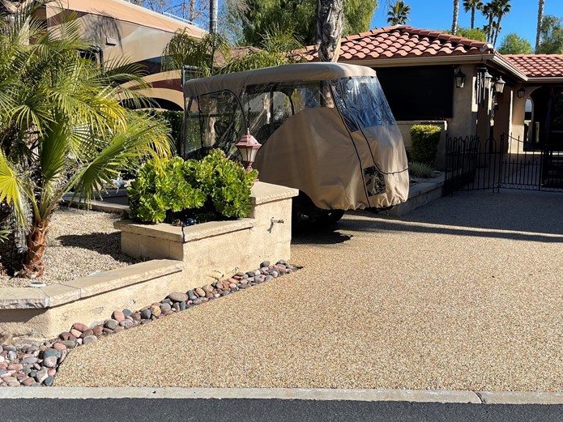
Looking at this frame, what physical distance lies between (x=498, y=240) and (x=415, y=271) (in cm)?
239

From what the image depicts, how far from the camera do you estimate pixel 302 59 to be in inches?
579

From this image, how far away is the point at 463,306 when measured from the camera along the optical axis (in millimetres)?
5753

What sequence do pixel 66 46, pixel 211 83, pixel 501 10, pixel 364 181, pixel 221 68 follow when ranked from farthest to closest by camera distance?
pixel 501 10 → pixel 221 68 → pixel 211 83 → pixel 364 181 → pixel 66 46

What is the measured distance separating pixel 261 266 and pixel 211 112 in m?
3.20

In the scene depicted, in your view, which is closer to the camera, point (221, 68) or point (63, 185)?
point (63, 185)

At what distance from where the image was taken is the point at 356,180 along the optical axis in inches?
298

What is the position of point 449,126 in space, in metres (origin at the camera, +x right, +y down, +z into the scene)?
(4.43, -2.23, 16.15)

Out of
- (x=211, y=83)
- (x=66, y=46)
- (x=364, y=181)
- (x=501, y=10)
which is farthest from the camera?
(x=501, y=10)

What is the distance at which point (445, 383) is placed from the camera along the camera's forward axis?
4096 mm

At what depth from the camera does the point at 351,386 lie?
13.2 ft

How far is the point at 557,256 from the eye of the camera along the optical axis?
7833mm

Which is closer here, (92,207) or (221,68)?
(92,207)

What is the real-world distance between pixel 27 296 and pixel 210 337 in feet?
4.67

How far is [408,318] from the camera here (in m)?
5.37

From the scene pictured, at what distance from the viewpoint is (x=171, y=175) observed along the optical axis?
638 centimetres

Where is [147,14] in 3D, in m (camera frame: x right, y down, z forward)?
(-2.88, -4.22, 12.67)

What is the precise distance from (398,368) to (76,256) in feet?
10.9

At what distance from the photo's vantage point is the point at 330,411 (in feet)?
12.1

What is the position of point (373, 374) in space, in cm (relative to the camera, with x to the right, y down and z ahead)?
(62, 110, 421)

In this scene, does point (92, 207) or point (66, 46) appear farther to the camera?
point (92, 207)

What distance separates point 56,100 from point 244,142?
292cm

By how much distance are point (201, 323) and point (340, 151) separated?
334 centimetres
